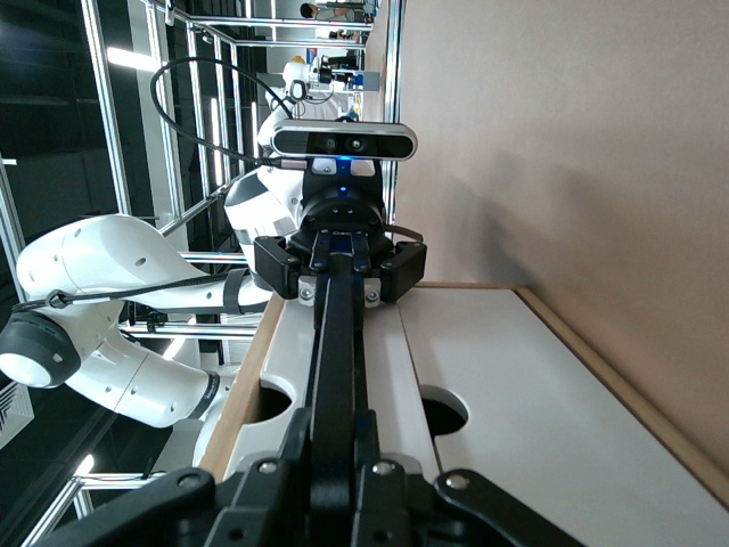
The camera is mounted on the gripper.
- Looking at this photo, would you say the spot at (243,450) is nearer to the camera than the spot at (679,262)? Return JSON.
- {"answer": true}
- Say which is more distant from the camera: the spot at (242,414) or the spot at (565,179). Return JSON.
- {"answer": "spot at (565,179)"}
- Which one is deeper in the image, the spot at (450,512) or the bar near (333,353)? Return JSON.
- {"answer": "bar near (333,353)"}
- I want to know how far the spot at (435,375) is from the bar near (333,353). Give it in cm. Return JSON.
- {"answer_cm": 7.6}
- camera to the spot at (435,375) distance pls
Give it in cm. Return JSON.
- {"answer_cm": 23.1}
- Guess how far the spot at (646,207) is from the lens. Give it in cm. Return JSON.
- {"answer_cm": 22.3}
